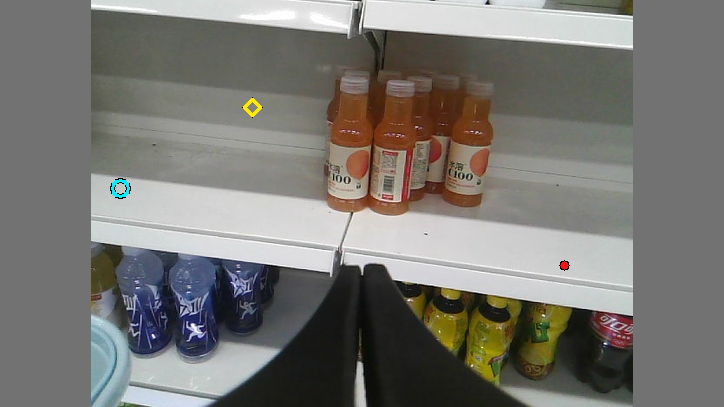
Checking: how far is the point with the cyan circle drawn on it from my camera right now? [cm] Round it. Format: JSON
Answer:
{"value_cm": 67}
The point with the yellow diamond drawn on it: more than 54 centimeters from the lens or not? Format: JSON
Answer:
{"value": true}
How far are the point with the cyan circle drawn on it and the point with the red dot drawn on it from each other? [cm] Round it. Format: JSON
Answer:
{"value_cm": 65}
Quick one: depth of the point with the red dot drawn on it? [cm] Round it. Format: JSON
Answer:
{"value_cm": 56}
